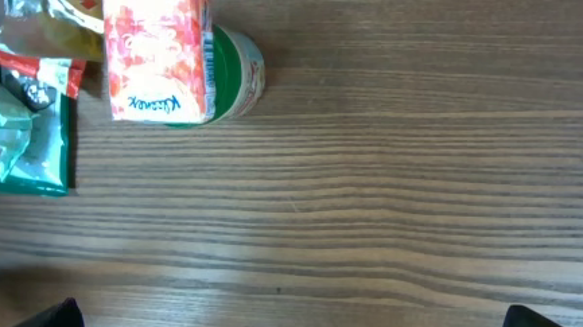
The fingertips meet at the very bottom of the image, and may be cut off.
**Question:** To center the bottle at (27, 10) on the gripper's axis, what sideways and vertical motion is required, in inches? Answer in a sentence.
**Answer:** The offset is 5.3 inches to the left and 2.0 inches up.

**Question:** lateral offset of the orange Kleenex tissue pack at (155, 7) from the gripper fingers, in inches? Tell me briefly.
**Answer:** Just about 2.7 inches to the left.

**Question:** My camera shows the orange Kleenex tissue pack at (155, 7); should I move up or down in this frame to point straight at it? Tell me briefly.
**Answer:** Move the hand up.

**Question:** In the approach direction, what's the distance between the fingertips and the bottle at (27, 10), in inches? Tell me briefly.
**Answer:** 6.3 inches in the pointing direction.

